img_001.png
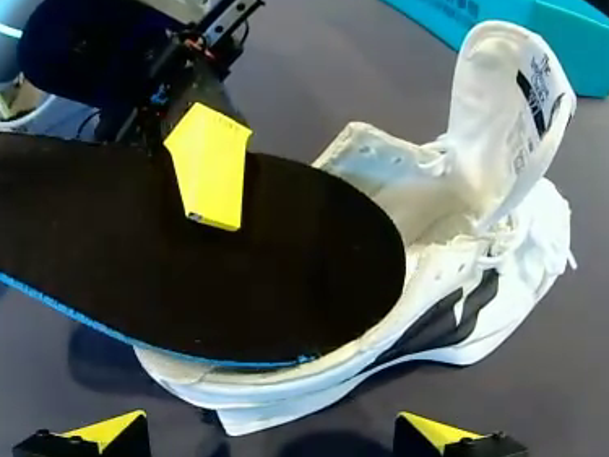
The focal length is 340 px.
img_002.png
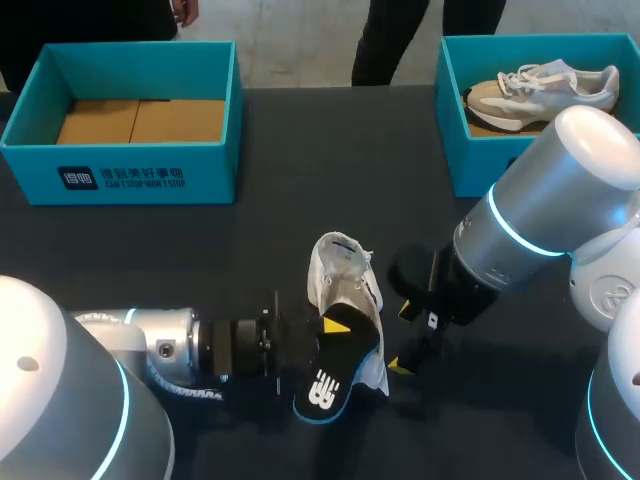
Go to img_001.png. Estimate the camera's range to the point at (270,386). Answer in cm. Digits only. 11.6
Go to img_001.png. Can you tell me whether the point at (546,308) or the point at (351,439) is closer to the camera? point at (351,439)
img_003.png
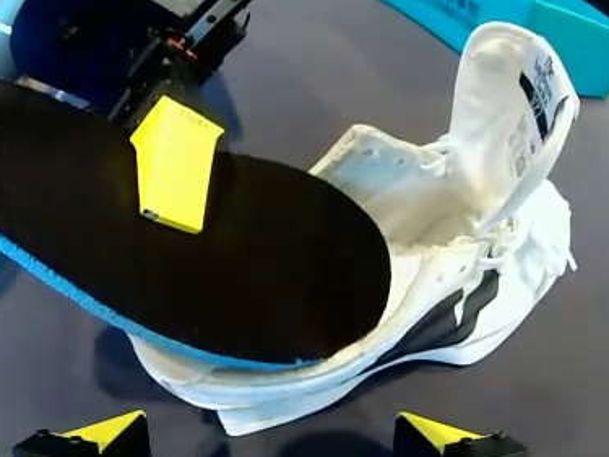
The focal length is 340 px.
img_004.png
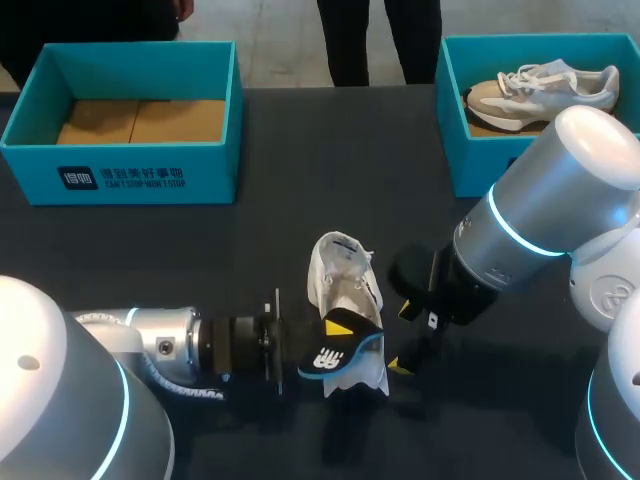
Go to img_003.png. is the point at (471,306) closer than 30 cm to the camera yes
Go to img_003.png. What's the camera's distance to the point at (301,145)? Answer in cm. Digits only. 30.6
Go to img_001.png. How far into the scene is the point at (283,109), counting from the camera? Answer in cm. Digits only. 33.9
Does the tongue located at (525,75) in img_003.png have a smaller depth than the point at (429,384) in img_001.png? yes
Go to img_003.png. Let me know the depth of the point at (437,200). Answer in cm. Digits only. 16.0
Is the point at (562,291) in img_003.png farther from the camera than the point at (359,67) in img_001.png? no
